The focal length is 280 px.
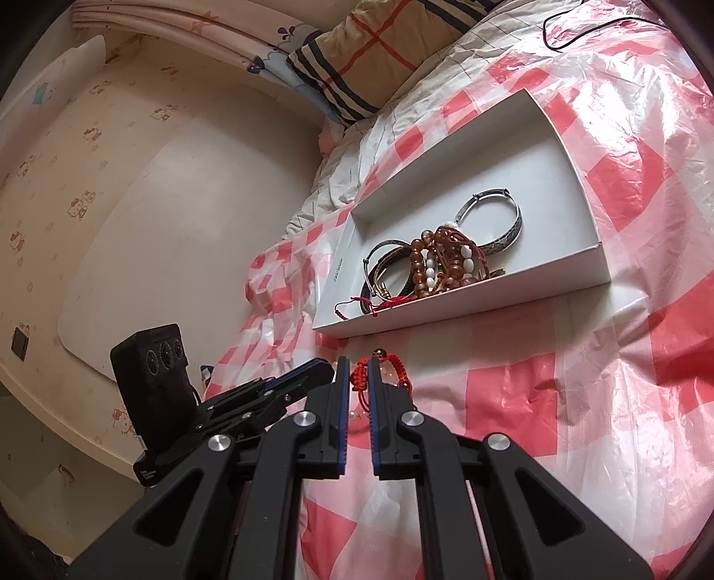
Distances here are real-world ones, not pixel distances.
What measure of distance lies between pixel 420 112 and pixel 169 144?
0.920 metres

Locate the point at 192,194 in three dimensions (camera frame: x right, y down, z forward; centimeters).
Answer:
(-58.2, -36.8, 78.3)

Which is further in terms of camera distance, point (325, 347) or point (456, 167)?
point (325, 347)

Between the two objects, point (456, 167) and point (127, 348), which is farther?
point (456, 167)

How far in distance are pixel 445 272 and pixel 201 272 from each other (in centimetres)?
80.2

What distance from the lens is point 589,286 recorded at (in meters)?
0.105

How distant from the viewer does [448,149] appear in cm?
24.3

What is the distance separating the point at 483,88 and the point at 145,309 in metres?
0.971

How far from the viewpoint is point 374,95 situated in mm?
707

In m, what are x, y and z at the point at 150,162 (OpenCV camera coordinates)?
(-0.769, -0.506, 0.699)

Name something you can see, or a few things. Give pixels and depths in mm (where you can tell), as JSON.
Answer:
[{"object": "tray", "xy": [547, 178], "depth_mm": 153}, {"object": "red cord bracelet", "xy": [360, 379]}, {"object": "wall", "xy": [133, 200], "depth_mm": 658}]

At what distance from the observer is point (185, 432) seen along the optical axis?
15.1 centimetres

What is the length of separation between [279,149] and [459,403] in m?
1.164

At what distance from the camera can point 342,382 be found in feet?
0.336

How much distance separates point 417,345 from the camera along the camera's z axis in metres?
0.206

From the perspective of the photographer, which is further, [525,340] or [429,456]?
[525,340]

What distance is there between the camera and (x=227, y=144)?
0.877 metres

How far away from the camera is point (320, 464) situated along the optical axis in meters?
0.065
